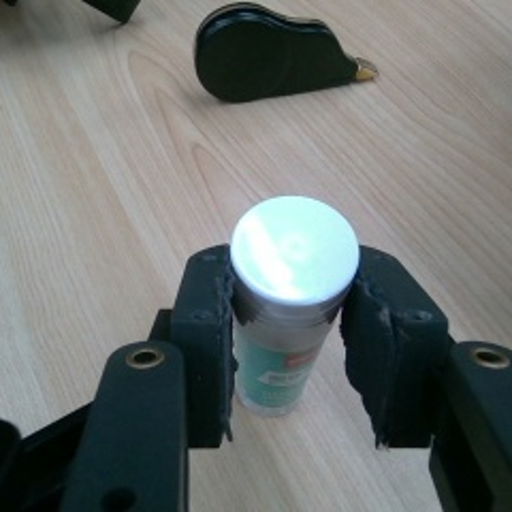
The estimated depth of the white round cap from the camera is 9.1 centimeters.
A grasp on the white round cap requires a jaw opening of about 2.5 centimeters.
